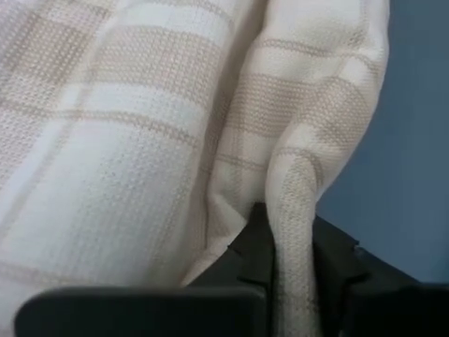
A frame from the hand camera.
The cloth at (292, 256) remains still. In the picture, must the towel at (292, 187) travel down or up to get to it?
Down
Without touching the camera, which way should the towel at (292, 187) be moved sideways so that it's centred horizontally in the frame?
Left
